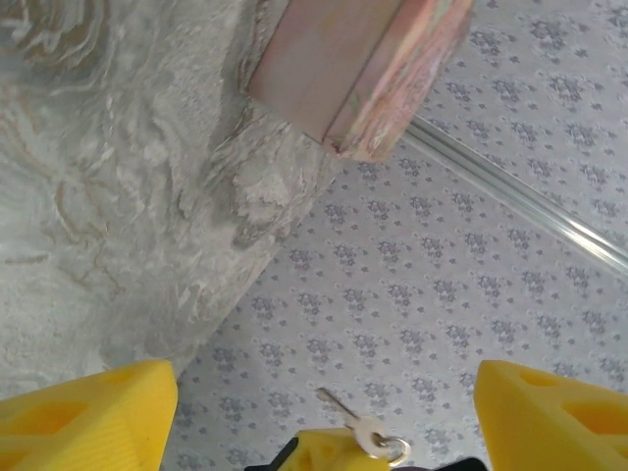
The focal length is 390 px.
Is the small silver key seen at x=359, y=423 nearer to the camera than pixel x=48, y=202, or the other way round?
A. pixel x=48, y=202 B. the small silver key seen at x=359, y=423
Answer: B
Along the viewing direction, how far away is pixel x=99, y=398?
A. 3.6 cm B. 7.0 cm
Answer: B
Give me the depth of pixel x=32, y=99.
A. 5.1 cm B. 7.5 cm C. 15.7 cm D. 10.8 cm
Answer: C
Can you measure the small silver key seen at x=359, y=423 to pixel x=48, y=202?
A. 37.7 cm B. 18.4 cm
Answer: B
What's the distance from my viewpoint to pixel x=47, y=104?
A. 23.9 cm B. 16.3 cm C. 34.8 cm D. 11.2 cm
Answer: B
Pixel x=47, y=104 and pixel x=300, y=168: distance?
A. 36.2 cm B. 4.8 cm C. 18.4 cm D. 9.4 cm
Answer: A
